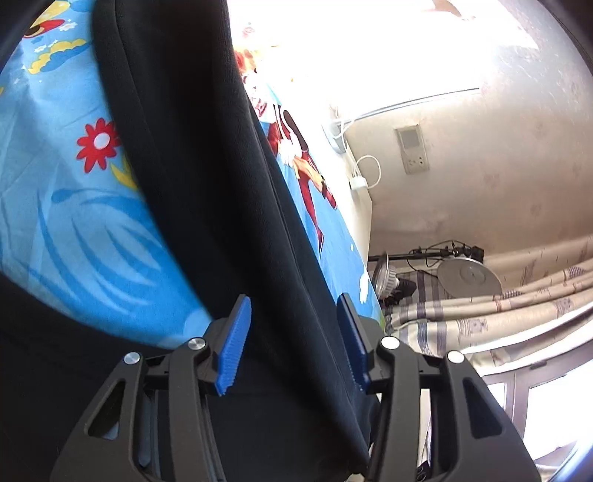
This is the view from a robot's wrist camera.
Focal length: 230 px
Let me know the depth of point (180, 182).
152 millimetres
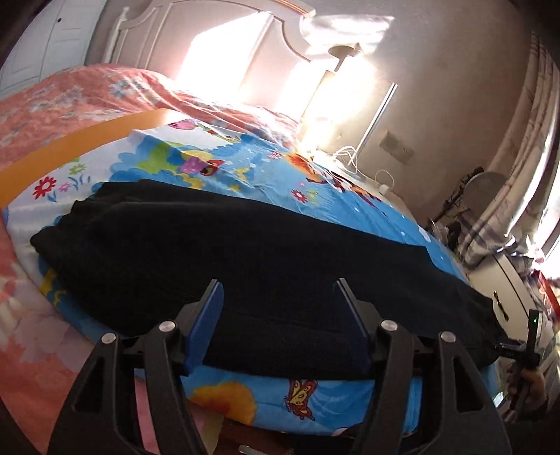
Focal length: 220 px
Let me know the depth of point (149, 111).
473 millimetres
